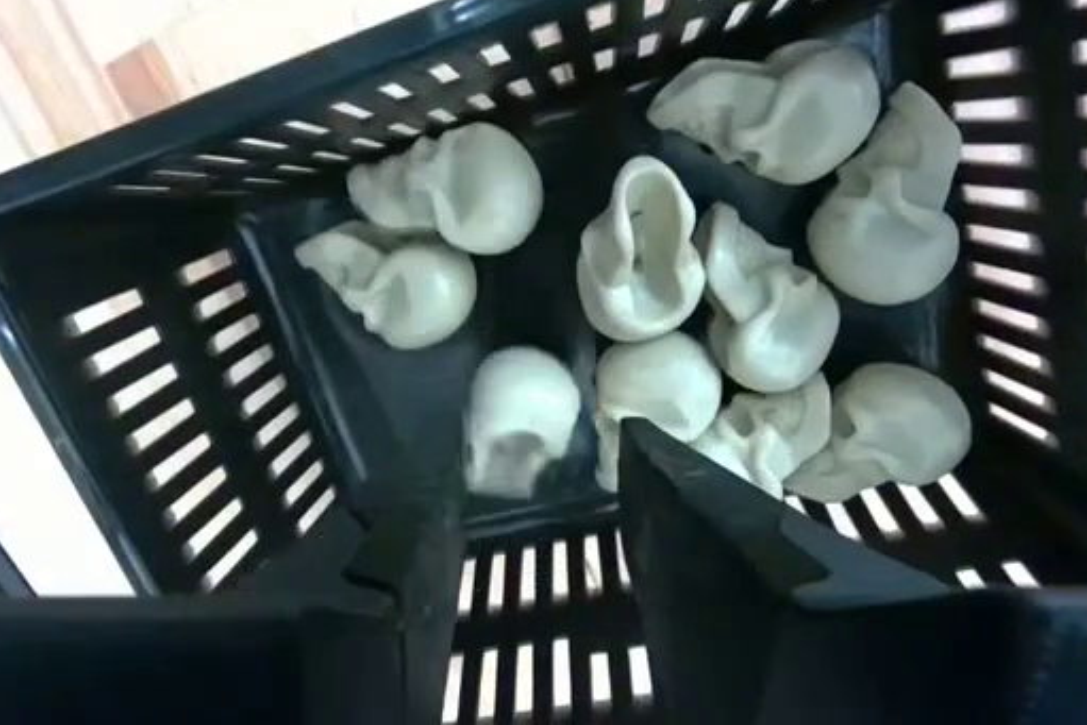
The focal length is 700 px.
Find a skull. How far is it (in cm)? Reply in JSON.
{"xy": [898, 419], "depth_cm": 12.5}
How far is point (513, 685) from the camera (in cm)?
13.0
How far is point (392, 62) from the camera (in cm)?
8.0
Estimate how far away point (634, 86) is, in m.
0.120
